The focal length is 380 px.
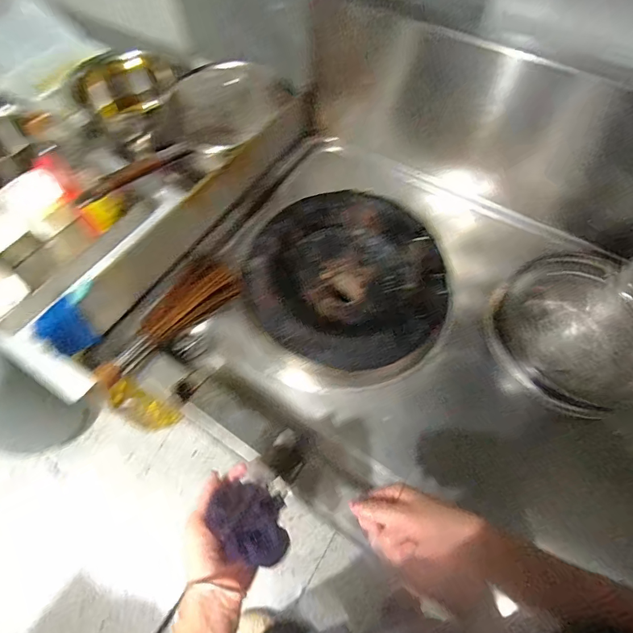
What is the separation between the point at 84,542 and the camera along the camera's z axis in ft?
4.782

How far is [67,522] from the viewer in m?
1.472

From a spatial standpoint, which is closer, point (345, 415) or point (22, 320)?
point (345, 415)

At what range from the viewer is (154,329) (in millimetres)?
778

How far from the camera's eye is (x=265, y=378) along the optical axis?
743 mm

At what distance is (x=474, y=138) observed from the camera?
3.581 feet

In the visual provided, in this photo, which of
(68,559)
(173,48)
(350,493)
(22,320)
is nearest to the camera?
(350,493)

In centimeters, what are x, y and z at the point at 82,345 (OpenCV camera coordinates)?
(-41.8, 5.1, 68.5)

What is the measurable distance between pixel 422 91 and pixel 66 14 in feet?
4.210

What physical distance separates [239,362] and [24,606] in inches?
54.77

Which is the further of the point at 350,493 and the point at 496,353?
the point at 496,353

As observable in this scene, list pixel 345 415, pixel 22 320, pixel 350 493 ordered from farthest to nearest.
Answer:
1. pixel 22 320
2. pixel 345 415
3. pixel 350 493

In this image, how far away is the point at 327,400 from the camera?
0.738m

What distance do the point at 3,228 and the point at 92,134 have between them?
1.138 ft

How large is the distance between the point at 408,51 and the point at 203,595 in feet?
3.989

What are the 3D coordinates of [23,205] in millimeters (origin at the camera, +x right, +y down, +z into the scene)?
(-716, -271, 938)

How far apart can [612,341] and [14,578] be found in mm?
2007

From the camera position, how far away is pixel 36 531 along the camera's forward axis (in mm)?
1439

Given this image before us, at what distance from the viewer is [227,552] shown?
39.1cm

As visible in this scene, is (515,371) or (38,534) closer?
(515,371)

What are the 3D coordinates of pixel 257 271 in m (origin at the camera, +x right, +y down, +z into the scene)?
(-0.118, -0.089, 0.768)

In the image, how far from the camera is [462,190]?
0.943m

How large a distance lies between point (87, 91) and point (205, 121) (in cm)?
34.2
